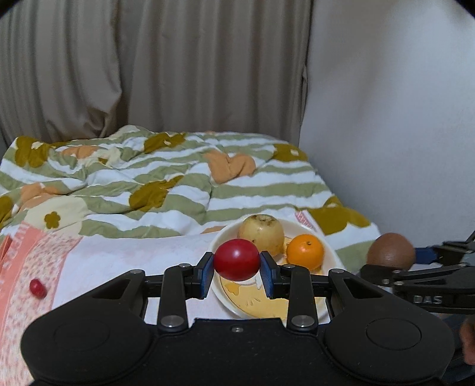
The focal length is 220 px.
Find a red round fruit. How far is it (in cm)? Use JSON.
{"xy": [237, 259], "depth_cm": 14.0}
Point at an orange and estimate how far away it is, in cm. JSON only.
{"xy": [305, 251], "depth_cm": 30.8}
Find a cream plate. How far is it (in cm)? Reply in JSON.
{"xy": [226, 300], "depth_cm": 25.2}
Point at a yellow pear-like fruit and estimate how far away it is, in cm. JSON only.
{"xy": [262, 234], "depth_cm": 31.2}
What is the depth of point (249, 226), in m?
0.321
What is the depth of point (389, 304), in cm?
6.1
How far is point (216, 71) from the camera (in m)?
1.115
